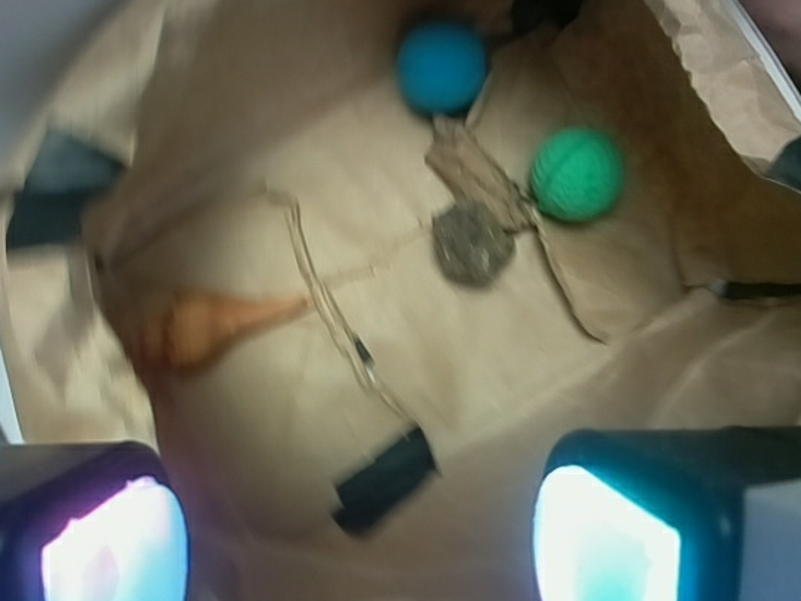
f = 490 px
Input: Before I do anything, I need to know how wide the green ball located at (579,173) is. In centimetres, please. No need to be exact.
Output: The green ball located at (579,173): about 4 centimetres.
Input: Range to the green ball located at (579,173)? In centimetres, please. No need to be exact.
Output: Depth: 20 centimetres.
